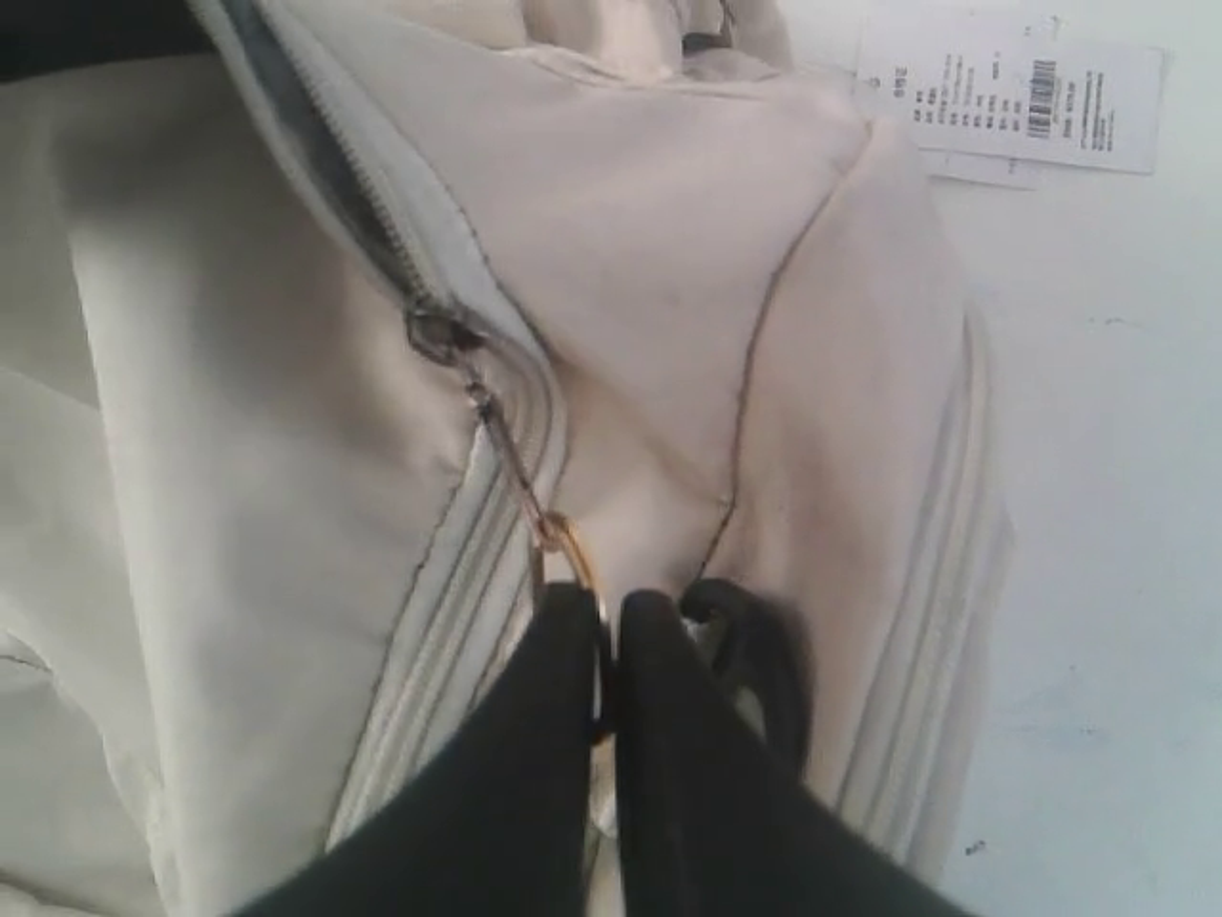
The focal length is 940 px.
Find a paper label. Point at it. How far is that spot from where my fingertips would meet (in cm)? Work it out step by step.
Where the fingertips would meet: at (604, 670), depth ~ 12.0 cm
Paper label: at (986, 86), depth ~ 35.4 cm
Forward = object depth - fingertip depth = 35.4 - 12.0 = 23.4 cm
Right of the fingertips ~ 14.1 cm
Down from the fingertips ~ -15.6 cm
Distance = sqrt(forward**2 + right**2 + down**2) = sqrt(23.4**2 + 14.1**2 + (-15.6)**2) = 31.5 cm
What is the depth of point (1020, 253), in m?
0.346
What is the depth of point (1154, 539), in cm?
33.1
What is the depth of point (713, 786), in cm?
7.6
